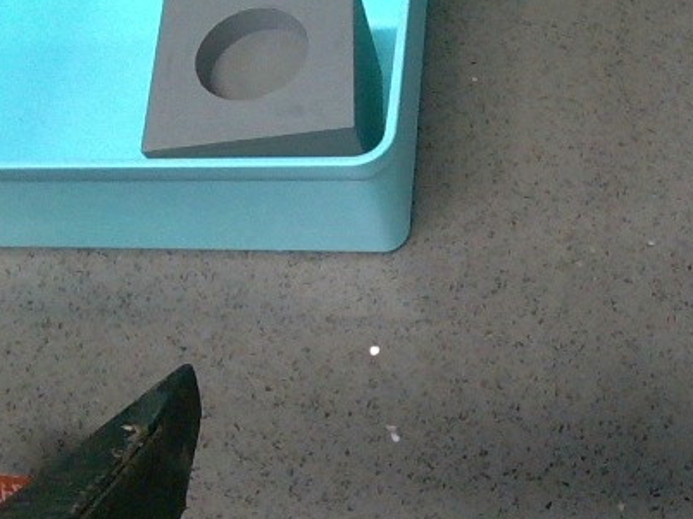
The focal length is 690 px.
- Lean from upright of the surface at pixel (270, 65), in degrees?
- roughly 85°
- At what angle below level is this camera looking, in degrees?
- roughly 63°
